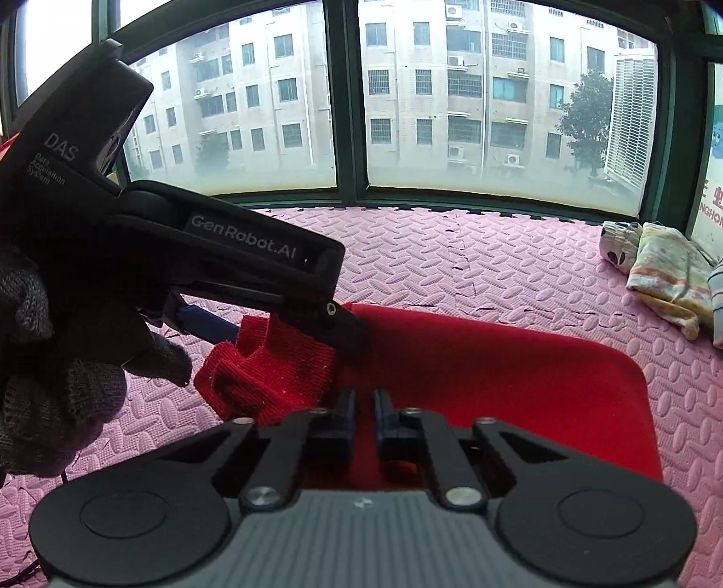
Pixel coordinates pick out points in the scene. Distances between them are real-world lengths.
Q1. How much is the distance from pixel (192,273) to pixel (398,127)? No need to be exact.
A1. 538 mm.

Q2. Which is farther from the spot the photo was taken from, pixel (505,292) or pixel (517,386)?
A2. Pixel (505,292).

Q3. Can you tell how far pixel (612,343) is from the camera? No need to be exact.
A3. 253 mm.

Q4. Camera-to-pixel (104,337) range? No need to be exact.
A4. 106 mm.

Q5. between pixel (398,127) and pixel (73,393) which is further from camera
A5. Pixel (398,127).

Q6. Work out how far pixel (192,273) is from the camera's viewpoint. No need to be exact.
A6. 105 mm.

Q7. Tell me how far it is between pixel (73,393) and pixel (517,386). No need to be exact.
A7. 191 mm.

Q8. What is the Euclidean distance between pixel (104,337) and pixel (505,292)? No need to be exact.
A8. 340 mm.

